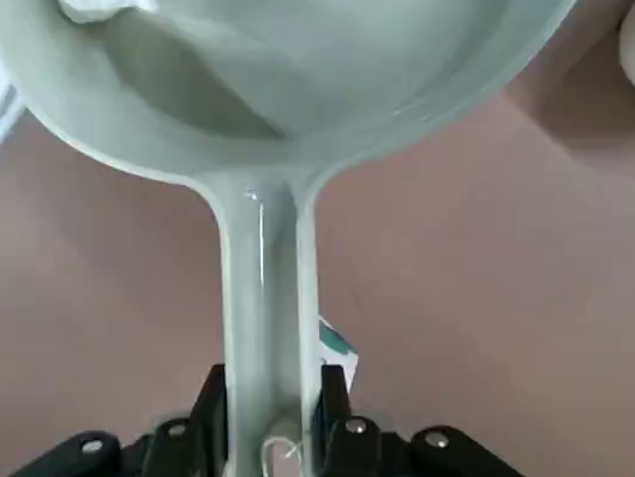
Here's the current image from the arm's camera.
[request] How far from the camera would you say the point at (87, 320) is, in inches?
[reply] Roughly 18.7in.
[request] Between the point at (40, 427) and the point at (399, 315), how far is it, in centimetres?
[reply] Roughly 39.8cm.
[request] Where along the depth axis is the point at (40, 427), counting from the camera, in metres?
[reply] Roughly 0.492m.
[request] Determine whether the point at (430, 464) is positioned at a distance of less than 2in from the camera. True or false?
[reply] False.
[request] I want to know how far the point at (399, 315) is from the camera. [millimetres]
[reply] Roughly 431mm.
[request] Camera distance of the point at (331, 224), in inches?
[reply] Roughly 17.0in.
